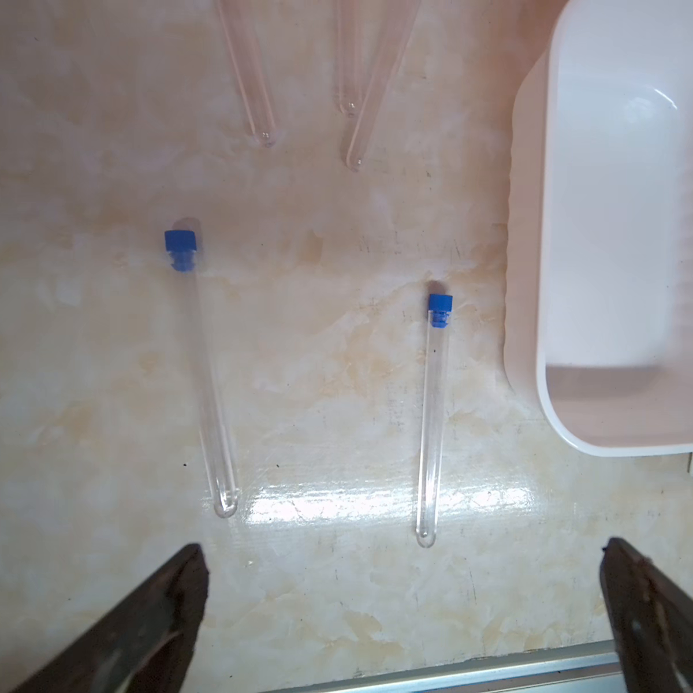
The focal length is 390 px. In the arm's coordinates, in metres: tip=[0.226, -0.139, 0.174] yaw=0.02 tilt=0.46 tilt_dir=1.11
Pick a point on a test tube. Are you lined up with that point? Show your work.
Test tube: pixel (180, 239)
Spot straight below the gripper: (343, 406)
Error right in the image ≈ -0.090 m
Error up in the image ≈ 0.097 m
Image right, in the arm's axes = (cos(yaw), sin(yaw)) = (cos(0.02), sin(0.02)) = (1.000, 0.020)
Image up, in the arm's axes = (-sin(yaw), cos(yaw)) = (-0.020, 1.000)
Move = error right × image right + error up × image up = -0.090 × (1.000, 0.020) + 0.097 × (-0.020, 1.000) = (-0.092, 0.095) m
Target = tip + move = (0.226, -0.139) + (-0.092, 0.095) = (0.134, -0.044) m
Length of the move = √((-0.092)² + 0.095²) = 0.132 m
Lined up (within 0.02 m)? 0.132 ≥ 0.02, so no
